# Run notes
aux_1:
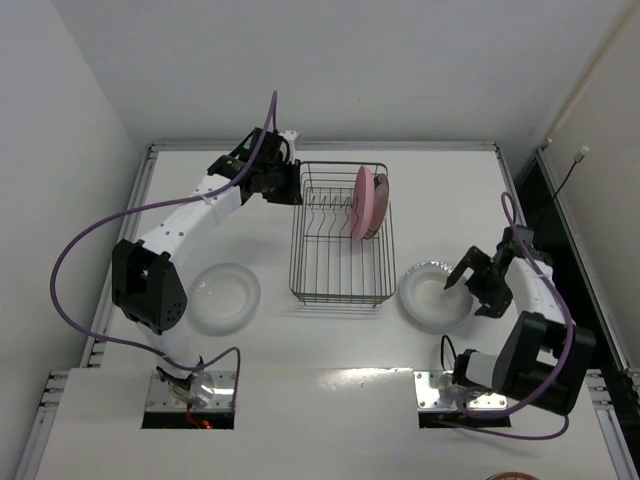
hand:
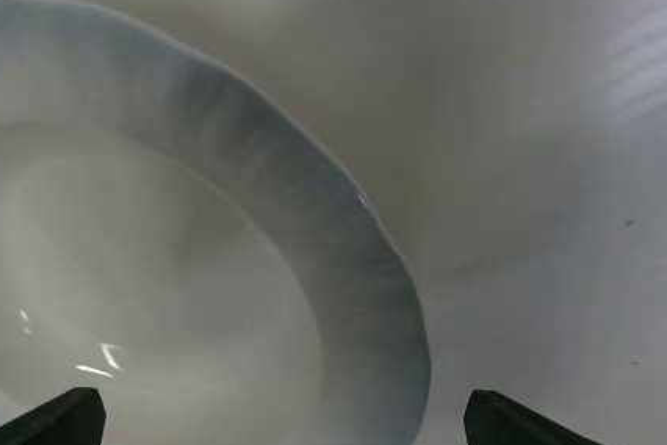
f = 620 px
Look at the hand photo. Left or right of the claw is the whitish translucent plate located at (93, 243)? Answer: left
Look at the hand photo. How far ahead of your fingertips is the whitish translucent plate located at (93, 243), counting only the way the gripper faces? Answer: 0.064 m
